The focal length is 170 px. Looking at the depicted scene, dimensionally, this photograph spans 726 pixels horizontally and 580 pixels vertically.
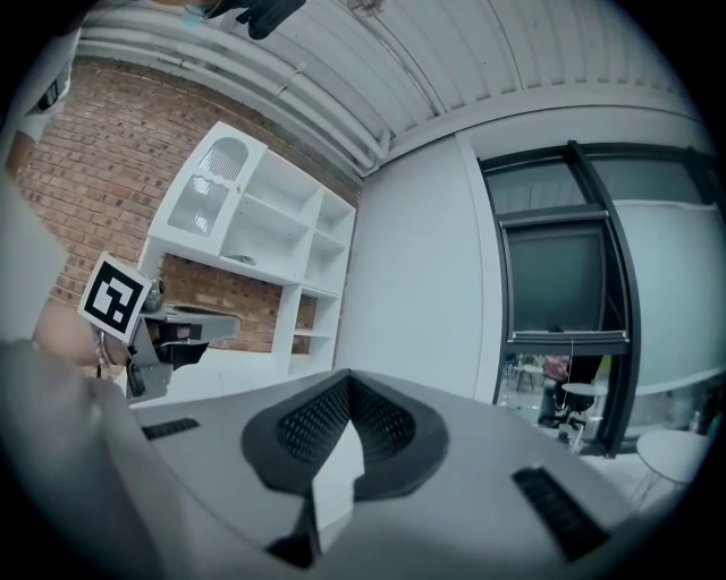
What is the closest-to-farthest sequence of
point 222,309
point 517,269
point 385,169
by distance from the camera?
point 222,309 → point 517,269 → point 385,169

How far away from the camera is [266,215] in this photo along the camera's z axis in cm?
80.5

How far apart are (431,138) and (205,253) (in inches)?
69.84

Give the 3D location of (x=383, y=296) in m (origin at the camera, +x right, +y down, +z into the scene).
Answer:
(0.169, 0.062, 1.194)

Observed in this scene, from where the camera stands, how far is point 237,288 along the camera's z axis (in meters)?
0.852

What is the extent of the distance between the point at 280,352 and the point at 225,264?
51.9 cm

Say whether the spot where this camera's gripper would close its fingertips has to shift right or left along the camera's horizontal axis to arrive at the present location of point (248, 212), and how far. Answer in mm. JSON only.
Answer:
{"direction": "left", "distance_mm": 578}

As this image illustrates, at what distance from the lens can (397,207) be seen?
130.7cm

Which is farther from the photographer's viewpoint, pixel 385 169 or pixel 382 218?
pixel 385 169

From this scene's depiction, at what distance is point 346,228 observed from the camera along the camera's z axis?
3.761 ft

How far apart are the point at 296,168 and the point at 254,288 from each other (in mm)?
737

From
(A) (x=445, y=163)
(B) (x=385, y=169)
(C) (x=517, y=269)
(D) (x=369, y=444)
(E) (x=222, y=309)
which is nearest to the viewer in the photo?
(D) (x=369, y=444)

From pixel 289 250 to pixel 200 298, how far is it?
0.573 m

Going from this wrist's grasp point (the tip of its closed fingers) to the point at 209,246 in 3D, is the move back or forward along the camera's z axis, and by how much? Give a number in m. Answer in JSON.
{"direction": "forward", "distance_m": 0.426}

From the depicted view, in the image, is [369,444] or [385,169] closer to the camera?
[369,444]

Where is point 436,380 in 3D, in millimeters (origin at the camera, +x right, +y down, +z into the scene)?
(414, 504, 821)

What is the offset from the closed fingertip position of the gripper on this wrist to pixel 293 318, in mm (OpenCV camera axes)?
(-324, 104, 708)

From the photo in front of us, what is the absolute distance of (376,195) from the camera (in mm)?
1531

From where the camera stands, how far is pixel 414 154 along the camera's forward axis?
132.2 centimetres

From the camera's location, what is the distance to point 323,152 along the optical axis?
1302 millimetres

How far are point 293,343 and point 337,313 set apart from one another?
397 millimetres

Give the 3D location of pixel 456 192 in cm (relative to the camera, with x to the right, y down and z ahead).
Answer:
(65.7, -65.0, 98.8)

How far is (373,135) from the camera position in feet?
4.439

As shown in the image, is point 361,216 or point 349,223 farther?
point 361,216

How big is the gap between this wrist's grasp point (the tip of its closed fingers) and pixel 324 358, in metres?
0.971

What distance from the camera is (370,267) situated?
1348mm

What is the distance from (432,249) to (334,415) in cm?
110.3
